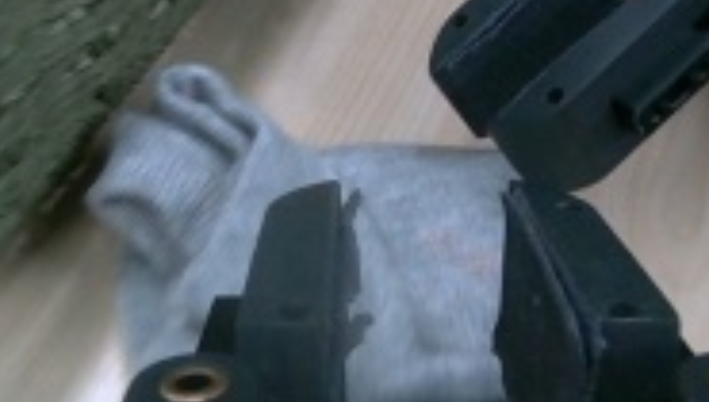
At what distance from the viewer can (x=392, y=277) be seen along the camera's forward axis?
15.4 cm

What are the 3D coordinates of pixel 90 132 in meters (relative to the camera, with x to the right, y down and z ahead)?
(-0.053, -0.014, 0.166)

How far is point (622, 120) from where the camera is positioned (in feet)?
0.446

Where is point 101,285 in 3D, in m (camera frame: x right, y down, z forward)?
(-0.047, 0.016, 0.155)

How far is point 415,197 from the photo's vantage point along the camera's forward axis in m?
0.172

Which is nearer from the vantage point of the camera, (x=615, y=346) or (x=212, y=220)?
(x=615, y=346)

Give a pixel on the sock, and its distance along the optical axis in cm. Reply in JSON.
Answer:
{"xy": [423, 315], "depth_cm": 14.9}

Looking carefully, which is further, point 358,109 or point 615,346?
point 358,109

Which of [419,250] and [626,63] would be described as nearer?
[626,63]

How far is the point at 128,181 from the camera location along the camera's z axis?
14.2 centimetres

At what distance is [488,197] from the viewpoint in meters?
0.179

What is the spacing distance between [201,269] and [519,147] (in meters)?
0.057

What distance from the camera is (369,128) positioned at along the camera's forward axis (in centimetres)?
19.1

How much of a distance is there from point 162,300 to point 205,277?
0.039 ft

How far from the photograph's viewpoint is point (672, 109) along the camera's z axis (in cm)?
13.5

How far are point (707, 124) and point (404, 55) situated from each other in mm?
84

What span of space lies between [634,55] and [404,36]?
8.8cm

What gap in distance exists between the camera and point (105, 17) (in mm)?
153
